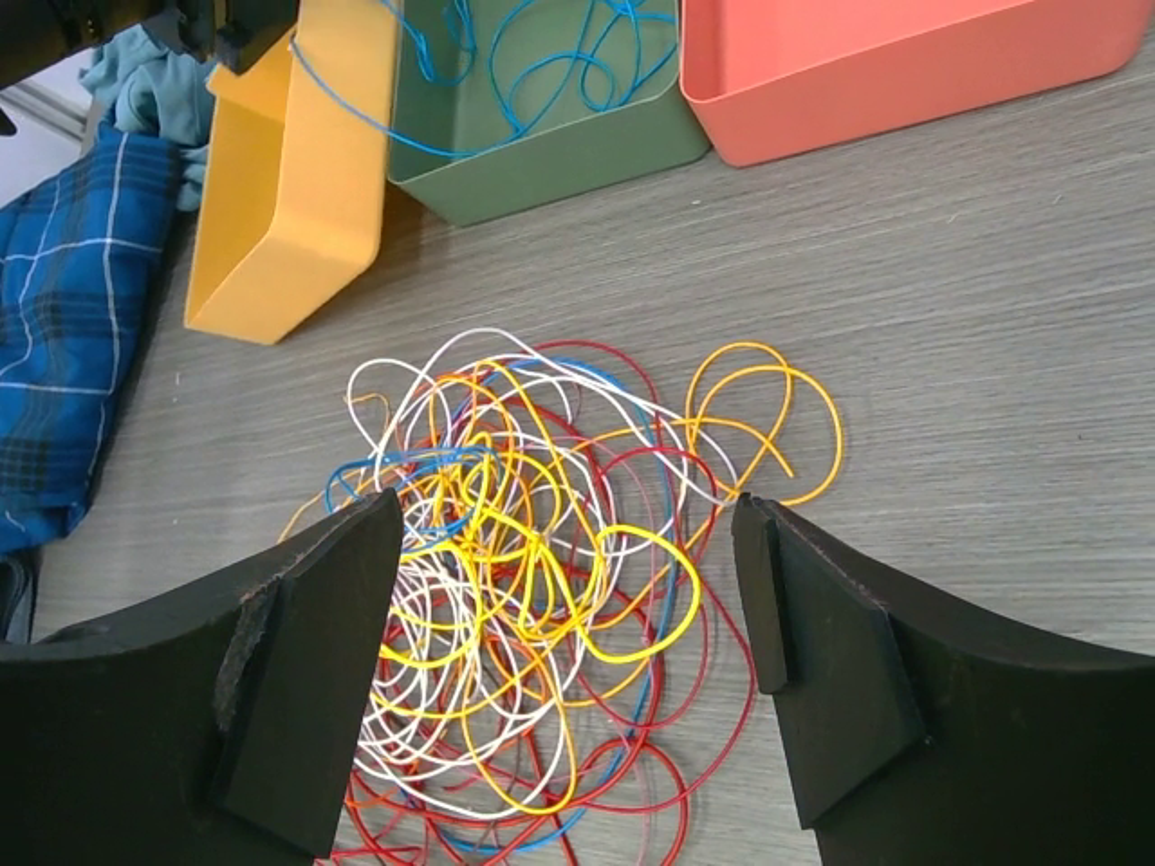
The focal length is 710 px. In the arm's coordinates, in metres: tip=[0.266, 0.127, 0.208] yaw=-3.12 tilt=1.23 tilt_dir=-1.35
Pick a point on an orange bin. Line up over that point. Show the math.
Orange bin: at (784, 76)
Where the gripper would land: (788, 587)
Error right in the image ≈ 0.032 m
Error up in the image ≈ 0.208 m
Image right, in the arm's axes = (cos(yaw), sin(yaw)) = (cos(-3.12), sin(-3.12)) = (-1.000, -0.022)
Image up, in the arm's axes = (-sin(yaw), cos(yaw)) = (0.022, -1.000)
Move = error right × image right + error up × image up = 0.032 × (-1.000, -0.022) + 0.208 × (0.022, -1.000) = (-0.027, -0.209) m
Target = tip + move = (0.266, 0.127) + (-0.027, -0.209) = (0.239, -0.082) m
Distance to move = √((-0.027)² + (-0.209)²) = 0.211 m
Lined up already (within 0.02 m)? 0.211 ≥ 0.02, so no
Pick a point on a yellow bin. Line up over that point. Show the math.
Yellow bin: at (295, 184)
Where the gripper would land: (788, 587)
Error right in the image ≈ -0.220 m
Error up in the image ≈ 0.214 m
Image right, in the arm's axes = (cos(yaw), sin(yaw)) = (cos(-3.12), sin(-3.12)) = (-1.000, -0.022)
Image up, in the arm's axes = (-sin(yaw), cos(yaw)) = (0.022, -1.000)
Move = error right × image right + error up × image up = -0.220 × (-1.000, -0.022) + 0.214 × (0.022, -1.000) = (0.225, -0.209) m
Target = tip + move = (0.266, 0.127) + (0.225, -0.209) = (0.491, -0.082) m
Distance to move = √(0.225² + (-0.209)²) = 0.307 m
Lined up already (within 0.02 m)? 0.307 ≥ 0.02, so no
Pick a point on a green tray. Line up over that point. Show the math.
Green tray: at (580, 152)
Where the gripper would land: (788, 587)
Error right in the image ≈ -0.076 m
Error up in the image ≈ 0.222 m
Image right, in the arm's axes = (cos(yaw), sin(yaw)) = (cos(-3.12), sin(-3.12)) = (-1.000, -0.022)
Image up, in the arm's axes = (-sin(yaw), cos(yaw)) = (0.022, -1.000)
Move = error right × image right + error up × image up = -0.076 × (-1.000, -0.022) + 0.222 × (0.022, -1.000) = (0.081, -0.220) m
Target = tip + move = (0.266, 0.127) + (0.081, -0.220) = (0.347, -0.093) m
Distance to move = √(0.081² + (-0.220)²) = 0.234 m
Lined up already (within 0.02 m)? 0.234 ≥ 0.02, so no
